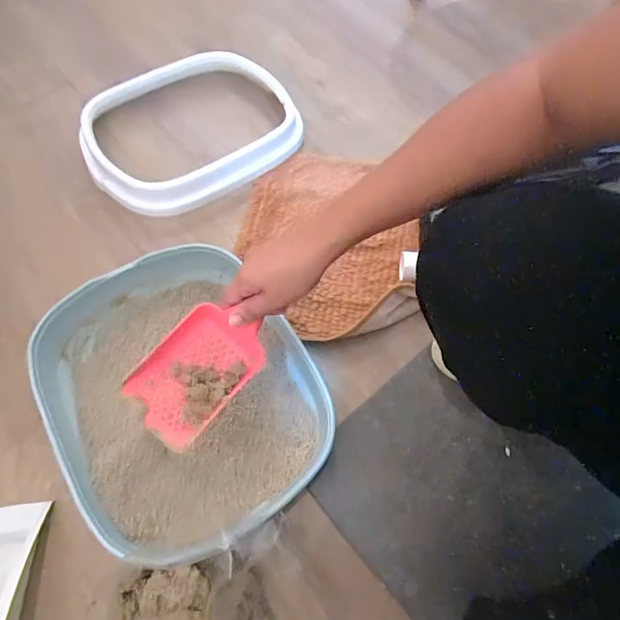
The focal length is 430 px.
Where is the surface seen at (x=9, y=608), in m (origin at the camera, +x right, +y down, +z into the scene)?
(-0.335, 0.332, 0.483)

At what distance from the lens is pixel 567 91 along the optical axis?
286mm

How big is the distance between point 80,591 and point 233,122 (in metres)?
0.804

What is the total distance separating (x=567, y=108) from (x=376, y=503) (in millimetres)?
475

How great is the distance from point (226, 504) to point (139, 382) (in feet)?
0.706

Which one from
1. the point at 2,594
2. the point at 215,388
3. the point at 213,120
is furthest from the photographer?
the point at 213,120

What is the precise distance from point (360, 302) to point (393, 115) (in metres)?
0.469

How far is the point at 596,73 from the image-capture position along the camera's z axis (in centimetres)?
27.5

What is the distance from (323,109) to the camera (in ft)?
2.892

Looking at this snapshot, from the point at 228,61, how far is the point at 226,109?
0.099m

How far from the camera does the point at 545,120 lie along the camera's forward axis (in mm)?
300

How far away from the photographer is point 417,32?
108.0 cm

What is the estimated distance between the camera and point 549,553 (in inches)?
20.60

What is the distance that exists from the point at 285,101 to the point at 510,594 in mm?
844

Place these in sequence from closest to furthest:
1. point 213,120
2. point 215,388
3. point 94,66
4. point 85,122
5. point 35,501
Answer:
point 215,388
point 35,501
point 85,122
point 213,120
point 94,66

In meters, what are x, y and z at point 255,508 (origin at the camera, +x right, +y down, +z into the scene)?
(-0.066, 0.243, 0.532)

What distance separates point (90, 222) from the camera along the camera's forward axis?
77.8 cm

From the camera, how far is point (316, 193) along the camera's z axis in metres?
0.781

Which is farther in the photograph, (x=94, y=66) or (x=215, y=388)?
(x=94, y=66)

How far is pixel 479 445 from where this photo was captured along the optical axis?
60.3 cm

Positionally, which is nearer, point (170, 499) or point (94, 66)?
point (170, 499)

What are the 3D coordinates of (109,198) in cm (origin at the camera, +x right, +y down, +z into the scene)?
(-35.1, -19.5, 76.3)
